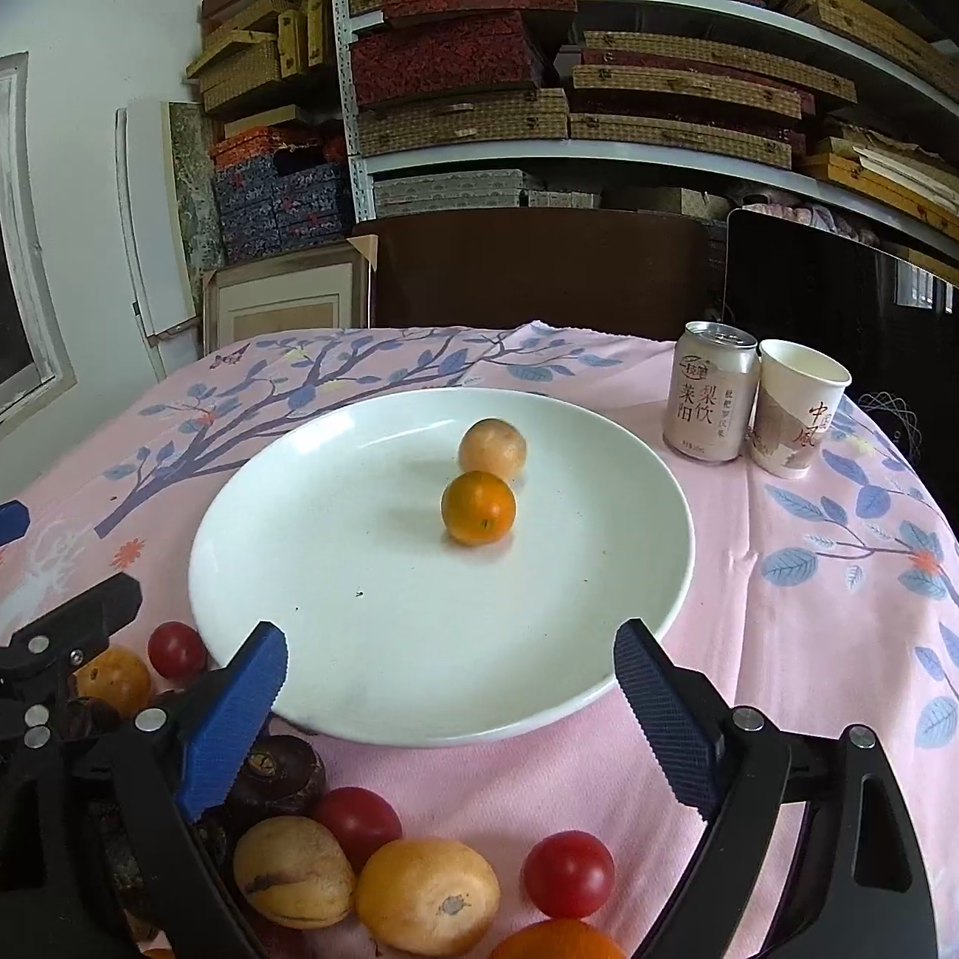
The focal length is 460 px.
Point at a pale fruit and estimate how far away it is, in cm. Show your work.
Pixel: (492, 444)
Edge pixels: (461, 441), (526, 455)
Apparent size = √((526 − 461)² + (455 − 441)²) = 66 px
True size ≈ 3.9 cm
Depth = focal length × true size / apparent size = 460 × 3.9 / 66 = 27.2 cm
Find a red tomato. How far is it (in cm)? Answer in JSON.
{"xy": [569, 867], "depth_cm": 9.9}
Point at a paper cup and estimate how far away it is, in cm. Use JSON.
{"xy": [803, 384], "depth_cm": 21.6}
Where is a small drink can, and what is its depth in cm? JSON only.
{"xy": [713, 374], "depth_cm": 25.2}
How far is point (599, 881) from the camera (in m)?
0.095
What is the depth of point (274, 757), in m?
0.136
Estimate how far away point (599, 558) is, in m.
0.220
